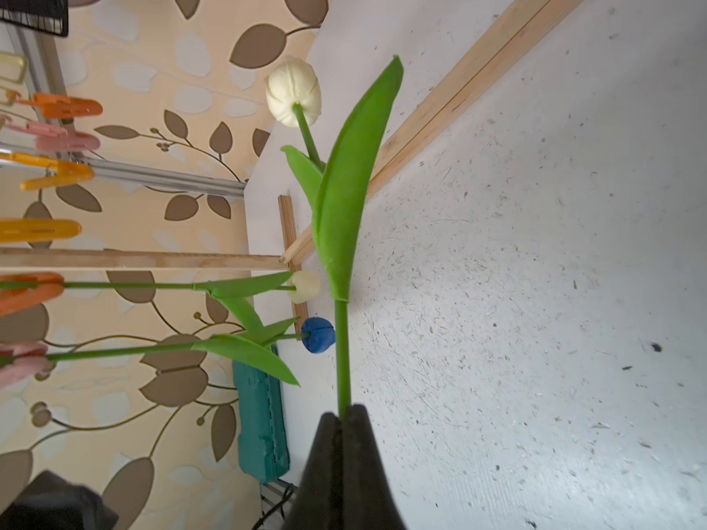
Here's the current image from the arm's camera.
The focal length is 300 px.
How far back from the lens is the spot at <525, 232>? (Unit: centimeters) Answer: Roughly 24.0 cm.
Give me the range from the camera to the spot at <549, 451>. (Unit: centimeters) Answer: Roughly 22.7 cm.
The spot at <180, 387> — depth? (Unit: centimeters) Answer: Roughly 67.2 cm.
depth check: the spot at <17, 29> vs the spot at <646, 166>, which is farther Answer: The spot at <17, 29>.
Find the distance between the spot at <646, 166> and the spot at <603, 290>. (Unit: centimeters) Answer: Roughly 7.4 cm.
